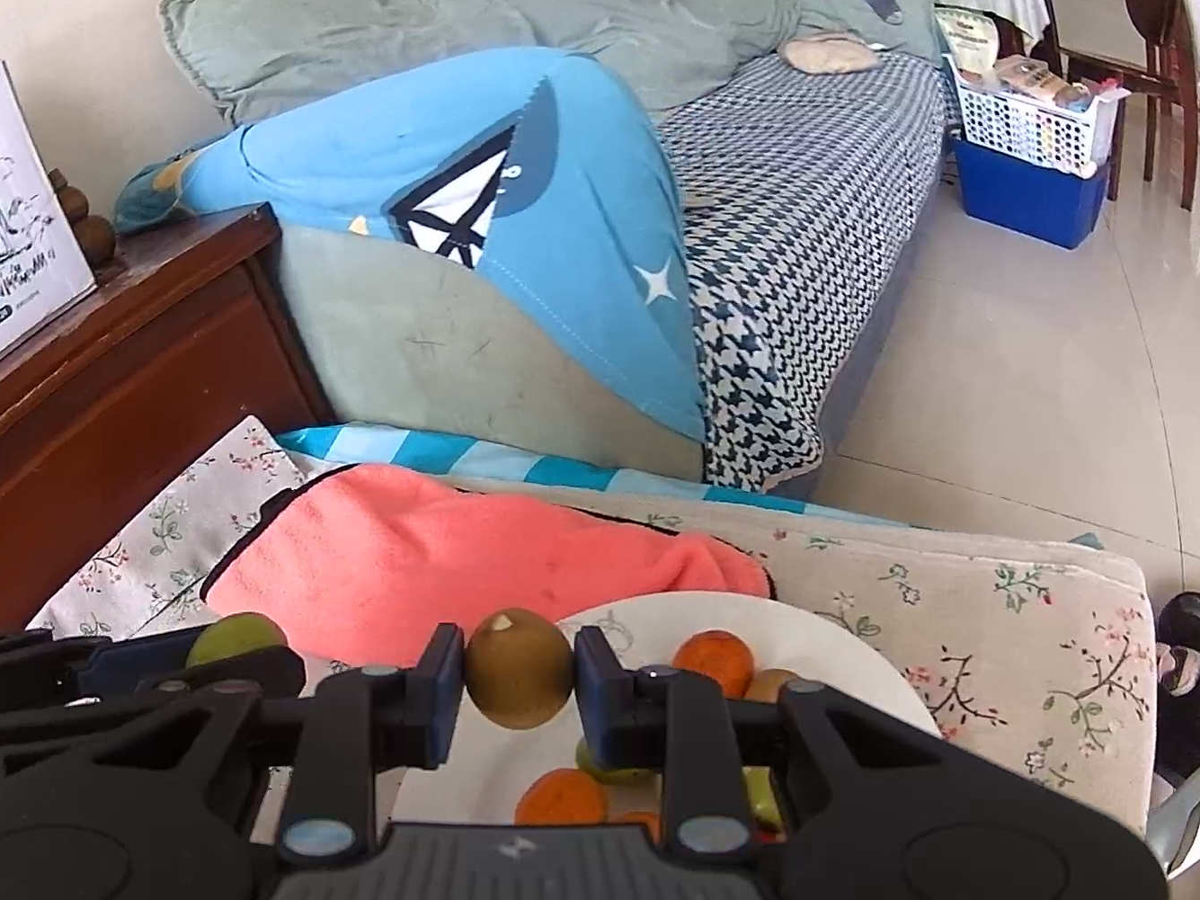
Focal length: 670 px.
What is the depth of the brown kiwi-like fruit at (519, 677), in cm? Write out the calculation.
True size ≈ 2.5 cm
Edges: (519, 609), (519, 730)
Size in the image = 730 − 609 = 121 px
Distance = focal length × true size ÷ size in the image = 670 × 2.5 ÷ 121 = 13.8 cm
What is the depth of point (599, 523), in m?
0.340
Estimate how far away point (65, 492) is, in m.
0.386
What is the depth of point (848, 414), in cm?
73.5
